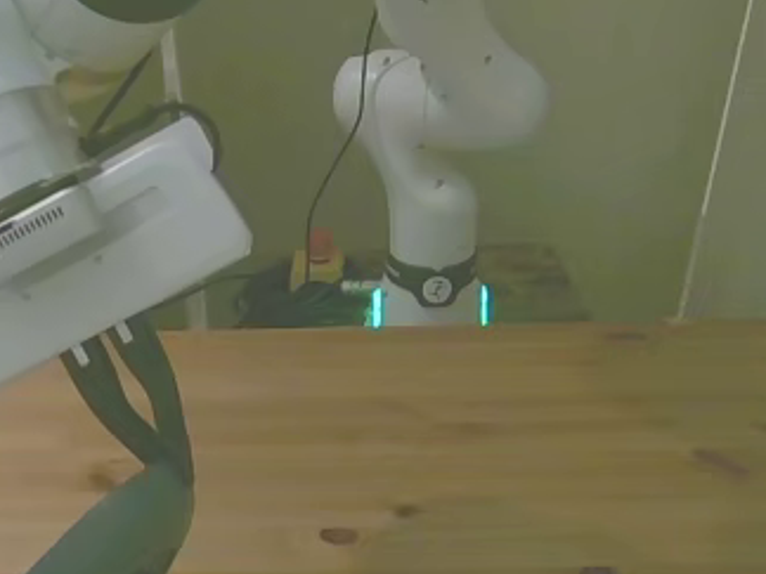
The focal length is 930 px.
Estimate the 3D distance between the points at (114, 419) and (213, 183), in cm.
14.0
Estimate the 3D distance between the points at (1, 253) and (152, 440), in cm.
13.0
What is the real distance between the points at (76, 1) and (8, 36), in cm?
4.0
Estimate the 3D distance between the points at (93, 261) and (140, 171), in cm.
5.3
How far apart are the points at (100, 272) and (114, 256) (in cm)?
1.2
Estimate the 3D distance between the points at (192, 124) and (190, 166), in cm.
2.7
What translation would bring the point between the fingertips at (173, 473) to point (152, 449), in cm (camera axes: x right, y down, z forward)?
-1.0, -1.4, -1.2
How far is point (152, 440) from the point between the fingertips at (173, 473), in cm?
2.3
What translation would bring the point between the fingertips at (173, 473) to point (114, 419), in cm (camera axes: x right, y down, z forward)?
-3.1, -3.1, -1.6
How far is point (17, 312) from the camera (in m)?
0.50
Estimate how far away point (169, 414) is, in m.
0.51
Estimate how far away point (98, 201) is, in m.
0.49
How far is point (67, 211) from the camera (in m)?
0.49
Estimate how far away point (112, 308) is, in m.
0.50
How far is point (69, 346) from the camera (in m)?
0.51
